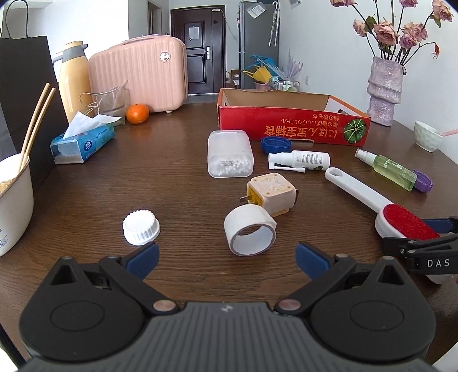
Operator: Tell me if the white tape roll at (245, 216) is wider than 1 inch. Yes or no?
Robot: Yes
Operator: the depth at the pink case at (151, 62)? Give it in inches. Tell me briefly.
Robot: Maybe 19.6 inches.
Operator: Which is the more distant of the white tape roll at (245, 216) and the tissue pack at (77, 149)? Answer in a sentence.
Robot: The tissue pack is deeper.
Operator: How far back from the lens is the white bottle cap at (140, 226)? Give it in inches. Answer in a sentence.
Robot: I'd say 8.1 inches.
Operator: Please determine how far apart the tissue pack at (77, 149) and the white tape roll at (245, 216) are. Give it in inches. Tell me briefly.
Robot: Roughly 14.6 inches.
